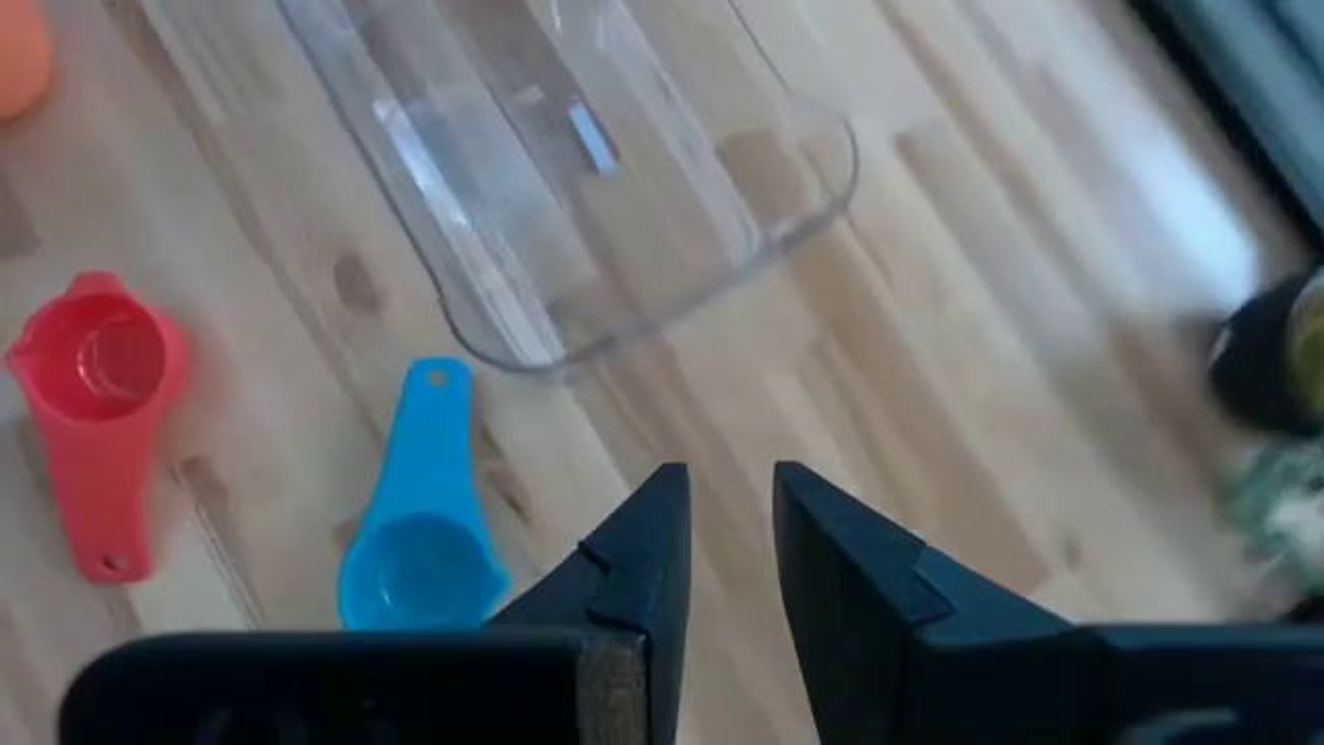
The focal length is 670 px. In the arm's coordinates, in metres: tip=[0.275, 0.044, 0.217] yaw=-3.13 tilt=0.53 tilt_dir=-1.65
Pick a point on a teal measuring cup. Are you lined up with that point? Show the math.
Teal measuring cup: at (425, 580)
Going straight down, the gripper lands at: (672, 487)
Gap right in the image ≈ -0.115 m
Gap up in the image ≈ -0.043 m
Image right, in the arm's axes = (cos(yaw), sin(yaw)) = (cos(-3.13), sin(-3.13)) = (-1.000, -0.012)
Image up, in the arm's axes = (-sin(yaw), cos(yaw)) = (0.012, -1.000)
Move = gap right × image right + gap up × image up = -0.115 × (-1.000, -0.012) + (-0.043) × (0.012, -1.000) = (0.114, 0.044) m
New position = tip + move = (0.275, 0.044) + (0.114, 0.044) = (0.389, 0.088) m
Distance to move = √(0.114² + 0.044²) = 0.122 m
Lined up (within 0.02 m)? 0.122 ≥ 0.02, so no
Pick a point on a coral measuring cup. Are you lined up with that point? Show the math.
Coral measuring cup: at (25, 92)
Going straight down, the gripper lands at: (672, 487)
Gap right in the image ≈ -0.314 m
Gap up in the image ≈ 0.187 m
Image right, in the arm's axes = (cos(yaw), sin(yaw)) = (cos(-3.13), sin(-3.13)) = (-1.000, -0.012)
Image up, in the arm's axes = (-sin(yaw), cos(yaw)) = (0.012, -1.000)
Move = gap right × image right + gap up × image up = -0.314 × (-1.000, -0.012) + 0.187 × (0.012, -1.000) = (0.316, -0.183) m
New position = tip + move = (0.275, 0.044) + (0.316, -0.183) = (0.591, -0.139) m
Distance to move = √(0.316² + (-0.183)²) = 0.365 m
Lined up (within 0.02 m)? 0.365 ≥ 0.02, so no
